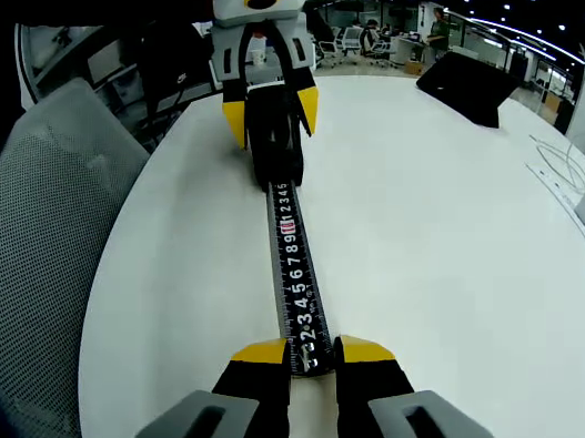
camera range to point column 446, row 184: 20.3 cm
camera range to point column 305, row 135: 28.9 cm
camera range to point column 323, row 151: 25.8 cm
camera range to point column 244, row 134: 21.2 cm
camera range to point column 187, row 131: 36.3 cm
